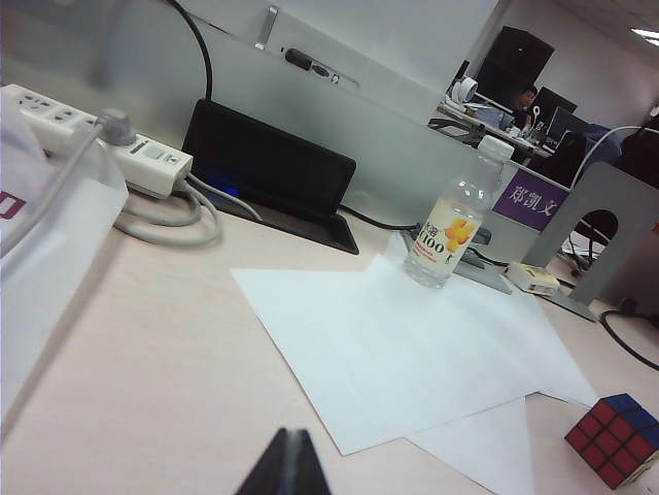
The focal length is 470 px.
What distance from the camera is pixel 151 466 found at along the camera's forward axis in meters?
0.253

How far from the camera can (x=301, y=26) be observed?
75.5cm

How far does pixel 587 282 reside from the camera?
839 mm

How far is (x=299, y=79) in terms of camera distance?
0.628 meters

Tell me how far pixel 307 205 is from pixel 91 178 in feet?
1.028

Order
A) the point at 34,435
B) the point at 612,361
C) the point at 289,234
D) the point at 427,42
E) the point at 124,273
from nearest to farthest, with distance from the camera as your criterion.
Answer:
the point at 34,435
the point at 124,273
the point at 289,234
the point at 612,361
the point at 427,42

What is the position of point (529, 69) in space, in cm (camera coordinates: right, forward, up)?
(241.6, 593.3, 226.0)

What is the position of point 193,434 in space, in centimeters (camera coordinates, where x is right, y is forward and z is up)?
(-8.7, 28.0, -11.1)

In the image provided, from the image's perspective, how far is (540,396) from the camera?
0.502 m

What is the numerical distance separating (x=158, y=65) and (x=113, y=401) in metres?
0.463

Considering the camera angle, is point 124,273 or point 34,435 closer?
point 34,435

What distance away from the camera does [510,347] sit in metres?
0.573

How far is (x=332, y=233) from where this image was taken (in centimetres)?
63.1

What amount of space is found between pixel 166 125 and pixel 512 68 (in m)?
6.036

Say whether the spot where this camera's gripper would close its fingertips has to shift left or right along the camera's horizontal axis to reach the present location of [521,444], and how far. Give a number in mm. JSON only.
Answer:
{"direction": "right", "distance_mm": 171}

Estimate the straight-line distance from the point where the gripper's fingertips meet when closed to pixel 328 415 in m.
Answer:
0.262

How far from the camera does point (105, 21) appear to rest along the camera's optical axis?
0.560 m

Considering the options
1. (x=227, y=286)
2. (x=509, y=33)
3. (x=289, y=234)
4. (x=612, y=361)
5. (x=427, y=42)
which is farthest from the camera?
(x=509, y=33)

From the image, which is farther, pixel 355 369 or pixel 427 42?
pixel 427 42

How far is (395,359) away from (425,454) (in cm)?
10.2

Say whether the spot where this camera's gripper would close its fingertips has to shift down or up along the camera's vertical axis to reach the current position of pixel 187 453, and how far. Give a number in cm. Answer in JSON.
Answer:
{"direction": "down", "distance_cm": 7.9}

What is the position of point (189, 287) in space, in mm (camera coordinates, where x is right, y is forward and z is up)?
(-126, 399, -33)

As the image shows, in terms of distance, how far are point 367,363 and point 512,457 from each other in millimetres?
143

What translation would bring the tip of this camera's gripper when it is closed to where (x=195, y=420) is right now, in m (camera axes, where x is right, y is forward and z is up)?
(-0.079, 0.194, -0.068)

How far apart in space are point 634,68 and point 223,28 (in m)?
7.062

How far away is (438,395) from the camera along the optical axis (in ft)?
1.389
